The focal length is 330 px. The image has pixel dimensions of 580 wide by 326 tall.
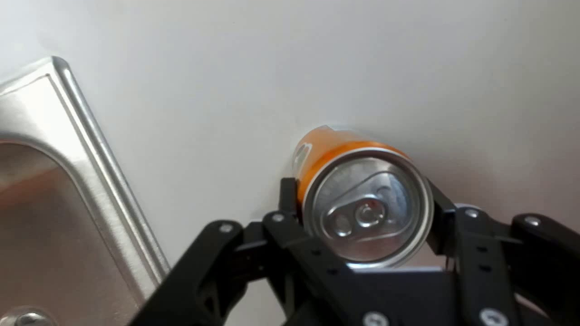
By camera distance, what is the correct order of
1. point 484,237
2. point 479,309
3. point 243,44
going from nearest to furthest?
point 479,309, point 484,237, point 243,44

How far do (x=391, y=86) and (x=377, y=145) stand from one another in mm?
104

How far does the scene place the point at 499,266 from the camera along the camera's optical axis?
0.09m

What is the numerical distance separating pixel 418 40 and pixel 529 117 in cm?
9.9

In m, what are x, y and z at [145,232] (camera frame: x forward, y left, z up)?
(0.241, 0.107, -0.049)

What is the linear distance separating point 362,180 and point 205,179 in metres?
0.13

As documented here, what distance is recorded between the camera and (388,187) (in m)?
0.14

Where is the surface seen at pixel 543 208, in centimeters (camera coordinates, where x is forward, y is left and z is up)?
(25.2, -18.9, -3.3)

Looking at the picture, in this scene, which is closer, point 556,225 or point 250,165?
point 556,225

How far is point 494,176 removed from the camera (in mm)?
246

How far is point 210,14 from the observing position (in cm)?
21.7

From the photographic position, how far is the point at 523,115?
9.36 inches

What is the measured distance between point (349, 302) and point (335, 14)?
196 mm

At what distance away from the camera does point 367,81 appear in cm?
22.9

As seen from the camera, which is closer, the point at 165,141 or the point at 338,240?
the point at 338,240

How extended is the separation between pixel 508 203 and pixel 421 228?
0.15m

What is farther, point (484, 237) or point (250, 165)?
point (250, 165)

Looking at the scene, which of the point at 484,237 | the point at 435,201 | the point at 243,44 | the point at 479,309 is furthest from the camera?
the point at 243,44

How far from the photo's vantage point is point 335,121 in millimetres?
233

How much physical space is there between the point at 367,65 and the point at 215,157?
0.404 feet

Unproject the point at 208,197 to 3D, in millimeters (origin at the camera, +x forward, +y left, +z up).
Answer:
(240, 62, -24)

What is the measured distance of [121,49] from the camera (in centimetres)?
21.8

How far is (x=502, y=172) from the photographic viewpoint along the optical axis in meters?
0.24
